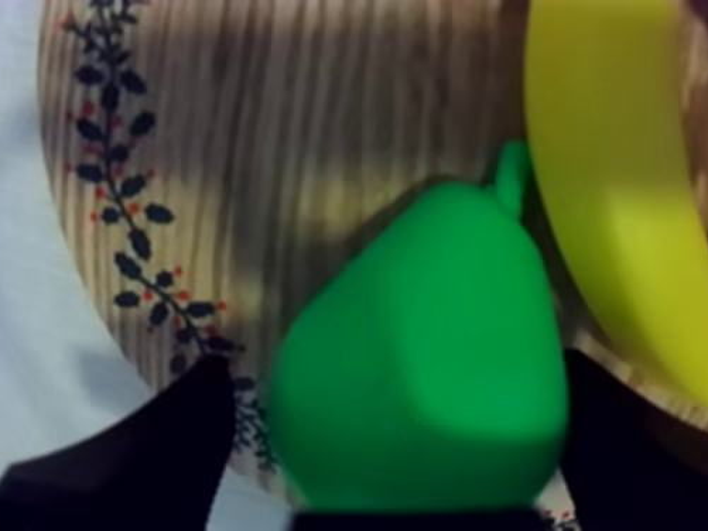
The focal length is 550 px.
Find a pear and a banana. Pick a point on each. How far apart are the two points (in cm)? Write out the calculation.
Pear: pixel (426, 317), depth ≈ 10.5 cm
Banana: pixel (618, 185), depth ≈ 10.2 cm
Gap in the image plane ≈ 4.7 cm
Depth gap = 10.5 − 10.2 = 0.3 cm
Distance = √(gap in the image plane² + depth gap²) = √(4.7² + 0.3²) = 4.7 cm
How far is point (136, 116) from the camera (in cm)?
12.4
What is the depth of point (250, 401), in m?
0.156
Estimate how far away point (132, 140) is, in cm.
12.6
